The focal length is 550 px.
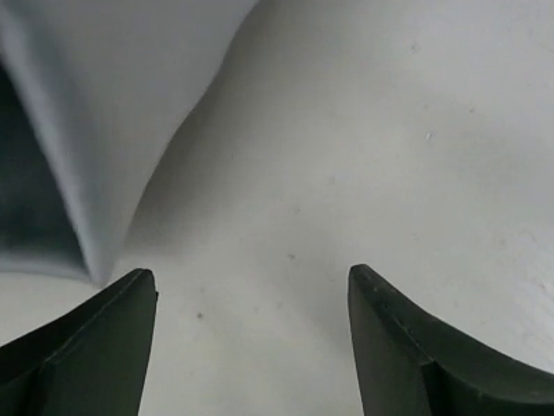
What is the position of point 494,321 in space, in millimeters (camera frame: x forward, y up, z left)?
(189, -39, -75)

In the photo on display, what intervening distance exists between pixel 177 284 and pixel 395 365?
16.3 centimetres

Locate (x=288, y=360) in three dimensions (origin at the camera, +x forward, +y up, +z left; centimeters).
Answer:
(21.4, -5.9, -0.4)

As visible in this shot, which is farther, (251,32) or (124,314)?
(251,32)

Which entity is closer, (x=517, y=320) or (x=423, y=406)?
(x=423, y=406)

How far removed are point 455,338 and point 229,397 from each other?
0.15 m

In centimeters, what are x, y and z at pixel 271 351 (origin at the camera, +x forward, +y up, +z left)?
(21.8, -5.6, 0.2)

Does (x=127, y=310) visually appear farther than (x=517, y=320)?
No

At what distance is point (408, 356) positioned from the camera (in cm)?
8.6

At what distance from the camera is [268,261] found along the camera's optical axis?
22.9cm

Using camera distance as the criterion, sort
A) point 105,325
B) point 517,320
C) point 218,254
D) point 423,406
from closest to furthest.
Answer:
point 423,406 < point 105,325 < point 517,320 < point 218,254

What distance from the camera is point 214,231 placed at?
0.798 feet

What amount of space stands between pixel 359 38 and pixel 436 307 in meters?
0.12

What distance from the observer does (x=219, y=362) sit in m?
0.23

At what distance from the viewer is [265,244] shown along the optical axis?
0.760 ft

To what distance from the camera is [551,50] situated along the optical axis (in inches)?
8.17

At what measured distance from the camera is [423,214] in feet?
0.69

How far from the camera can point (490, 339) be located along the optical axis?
0.19 metres

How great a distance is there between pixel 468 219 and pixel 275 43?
0.12 m

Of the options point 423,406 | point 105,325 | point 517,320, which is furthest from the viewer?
point 517,320

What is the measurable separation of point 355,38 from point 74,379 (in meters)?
0.20

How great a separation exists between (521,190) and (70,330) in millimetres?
162

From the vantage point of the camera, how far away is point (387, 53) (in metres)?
0.23
